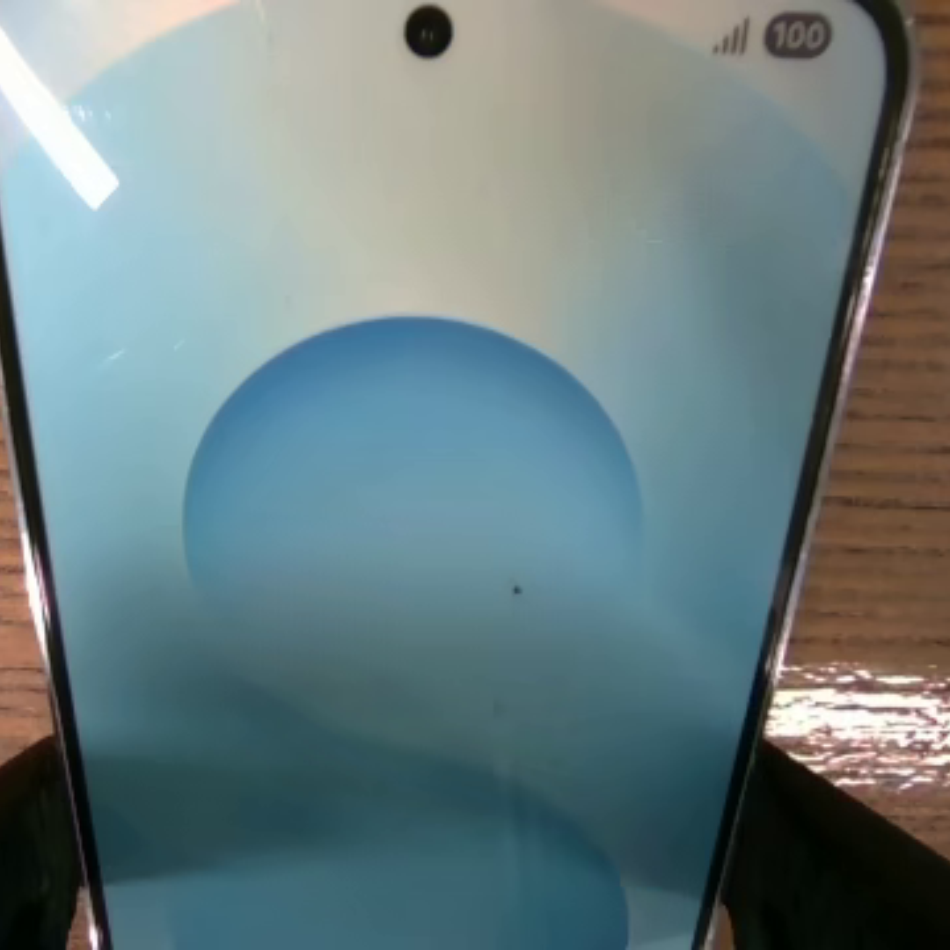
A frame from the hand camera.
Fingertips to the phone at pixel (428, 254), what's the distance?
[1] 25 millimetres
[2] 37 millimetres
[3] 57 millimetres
[3]
